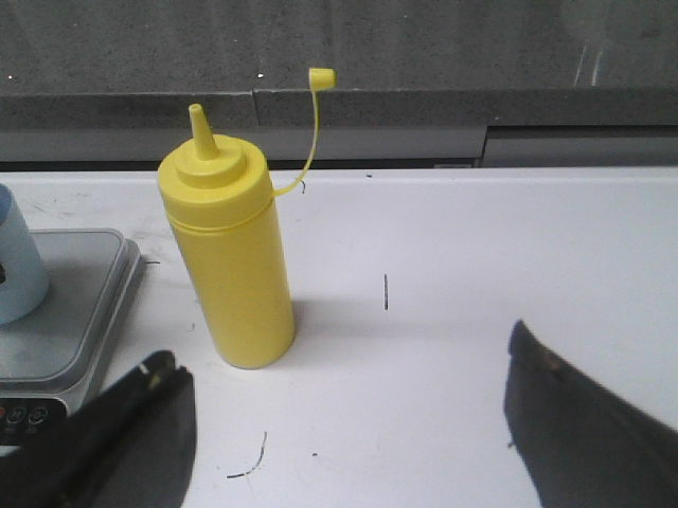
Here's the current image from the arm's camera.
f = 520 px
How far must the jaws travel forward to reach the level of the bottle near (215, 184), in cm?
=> Something like 17.1 cm.
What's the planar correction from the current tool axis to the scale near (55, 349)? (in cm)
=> It's 19.7 cm left and 12.6 cm down.
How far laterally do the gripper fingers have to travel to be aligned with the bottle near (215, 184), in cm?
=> 6.8 cm left, roughly.
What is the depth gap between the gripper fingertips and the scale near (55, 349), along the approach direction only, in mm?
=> Looks like 214 mm.
